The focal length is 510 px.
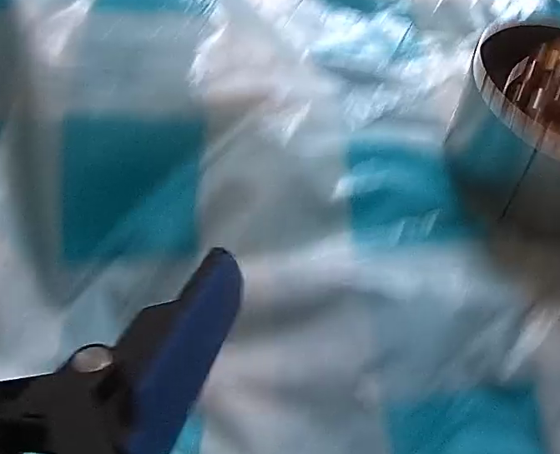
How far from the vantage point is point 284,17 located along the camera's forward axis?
0.24 meters

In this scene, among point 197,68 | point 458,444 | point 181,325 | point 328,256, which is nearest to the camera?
point 181,325

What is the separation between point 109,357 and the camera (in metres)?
0.08

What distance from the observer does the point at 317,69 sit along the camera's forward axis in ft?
0.74

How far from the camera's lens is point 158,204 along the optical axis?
185mm

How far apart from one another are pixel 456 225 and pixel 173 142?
0.361 feet

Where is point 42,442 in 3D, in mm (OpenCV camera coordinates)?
(-40, 36, 73)

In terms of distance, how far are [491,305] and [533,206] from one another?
0.05 meters

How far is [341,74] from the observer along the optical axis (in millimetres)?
229

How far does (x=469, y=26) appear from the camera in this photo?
0.848 feet

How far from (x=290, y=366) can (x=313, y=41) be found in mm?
154

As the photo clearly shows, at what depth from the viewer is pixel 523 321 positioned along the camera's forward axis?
0.537 ft

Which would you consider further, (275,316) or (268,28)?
(268,28)

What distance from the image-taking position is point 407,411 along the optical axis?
153 mm

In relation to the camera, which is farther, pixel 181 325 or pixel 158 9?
pixel 158 9

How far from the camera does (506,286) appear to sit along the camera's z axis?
0.558 feet

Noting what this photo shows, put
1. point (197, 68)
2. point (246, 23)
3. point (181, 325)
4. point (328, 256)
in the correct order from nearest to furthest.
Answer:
point (181, 325), point (328, 256), point (197, 68), point (246, 23)

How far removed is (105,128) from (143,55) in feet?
0.12

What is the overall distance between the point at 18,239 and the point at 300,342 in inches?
4.38

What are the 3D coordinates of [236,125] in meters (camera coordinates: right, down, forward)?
(-0.017, -0.037, 0.190)

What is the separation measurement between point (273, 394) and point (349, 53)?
0.531 feet

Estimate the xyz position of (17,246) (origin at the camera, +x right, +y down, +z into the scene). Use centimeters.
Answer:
(-10.1, 1.2, 18.0)
